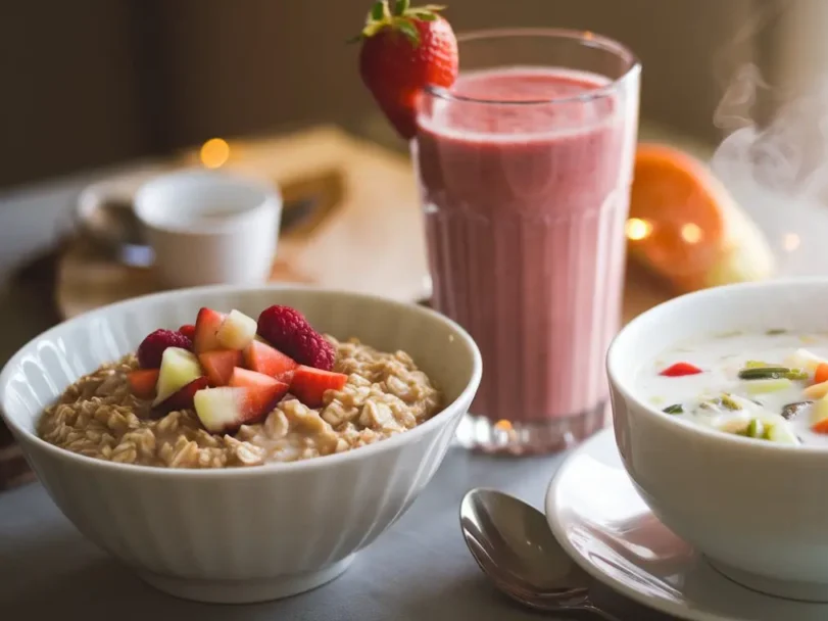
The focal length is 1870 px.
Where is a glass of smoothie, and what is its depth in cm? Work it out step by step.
Location: (530, 224)
Edges: (530, 29), (530, 452)
Apparent span = 452 - 29 = 423 px
Actual span ≈ 15.2 cm
Distance = focal length · actual span / apparent span = 1870 · 15.2 / 423 = 67.2 cm
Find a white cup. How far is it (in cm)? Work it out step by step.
Location: (210, 227)
Edges: (135, 215), (277, 238)
Apparent span = √((277 - 135)² + (238 - 215)²) = 144 px
Actual span ≈ 6.2 cm
Distance = focal length · actual span / apparent span = 1870 · 6.2 / 144 = 80.5 cm
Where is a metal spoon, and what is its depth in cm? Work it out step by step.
Location: (524, 554)
Edges: (466, 497), (616, 619)
Apparent span = √((616 - 466)² + (619 - 497)²) = 193 px
Actual span ≈ 6.0 cm
Distance = focal length · actual span / apparent span = 1870 · 6.0 / 193 = 58.1 cm
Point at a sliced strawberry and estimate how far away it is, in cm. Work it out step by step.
Location: (238, 400)
Edges: (199, 416), (285, 383)
Apparent span = √((285 - 199)² + (416 - 383)²) = 92 px
Actual span ≈ 2.8 cm
Distance = focal length · actual span / apparent span = 1870 · 2.8 / 92 = 56.9 cm
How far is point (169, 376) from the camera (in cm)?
57.2
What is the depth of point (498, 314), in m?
0.675
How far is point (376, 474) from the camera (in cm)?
55.4
